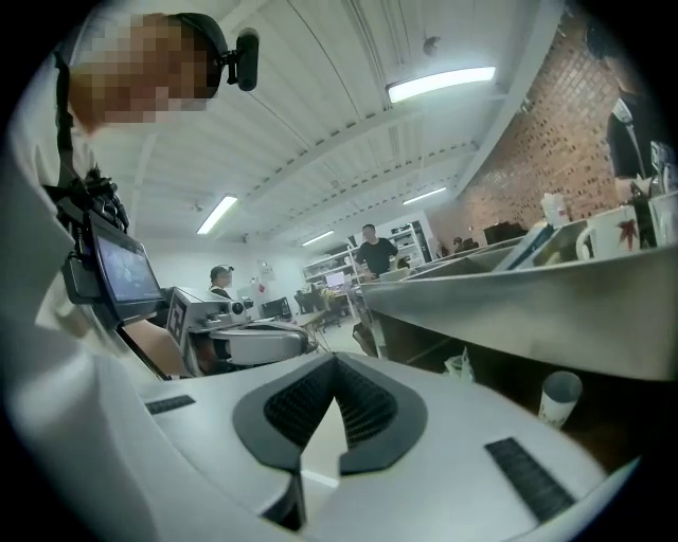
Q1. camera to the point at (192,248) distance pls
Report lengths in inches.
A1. The depth is 96.4 inches.

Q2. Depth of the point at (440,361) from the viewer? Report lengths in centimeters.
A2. 40.1 centimeters or so.

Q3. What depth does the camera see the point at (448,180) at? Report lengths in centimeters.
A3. The camera is 310.5 centimeters from the point at (448,180).

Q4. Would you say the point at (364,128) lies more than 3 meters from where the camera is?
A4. No

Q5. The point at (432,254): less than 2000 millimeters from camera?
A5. No

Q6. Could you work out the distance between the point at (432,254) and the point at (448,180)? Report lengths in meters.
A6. Approximately 1.890 meters.

